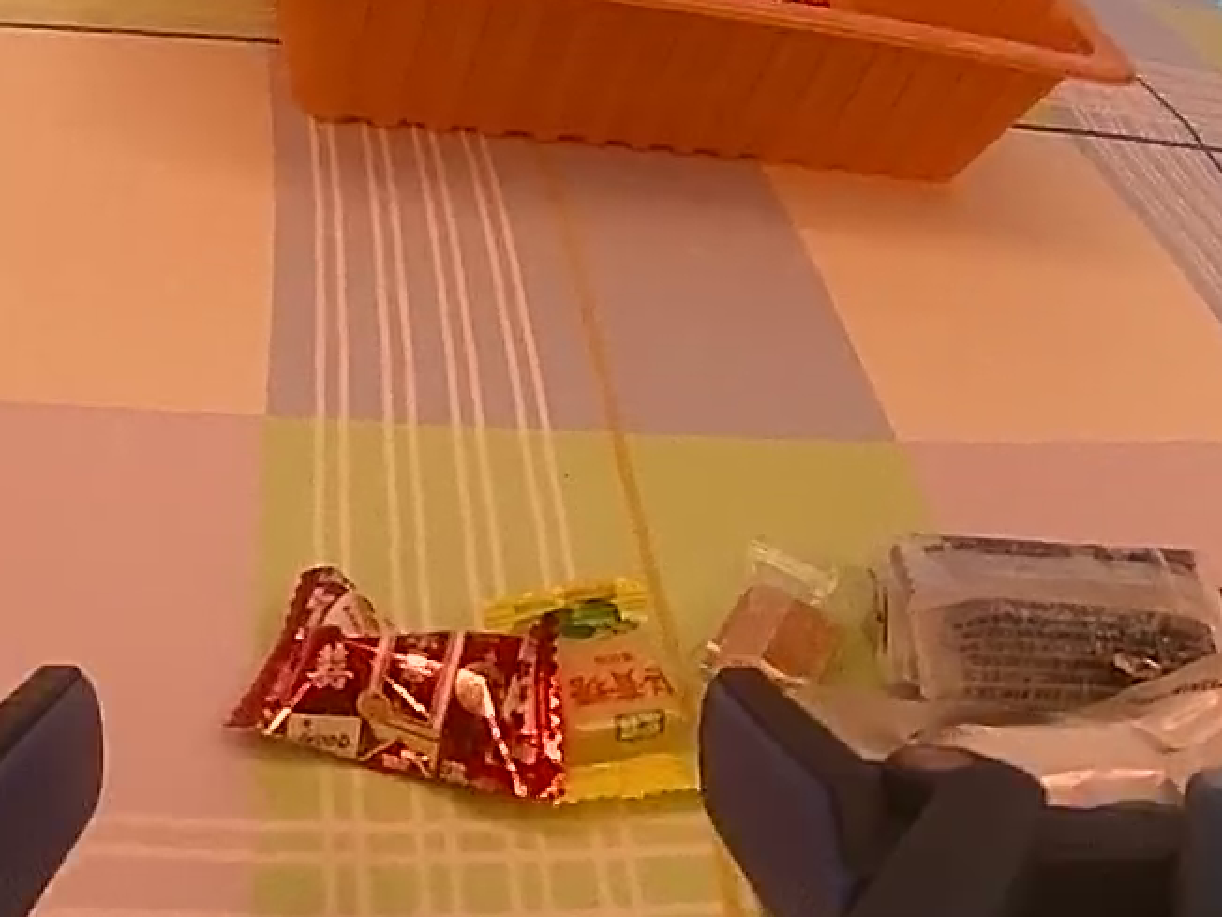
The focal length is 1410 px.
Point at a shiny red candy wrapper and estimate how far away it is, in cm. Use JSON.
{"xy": [467, 711], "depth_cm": 21.9}
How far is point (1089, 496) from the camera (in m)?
0.310
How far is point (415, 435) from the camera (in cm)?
29.3
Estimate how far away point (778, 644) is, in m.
0.244
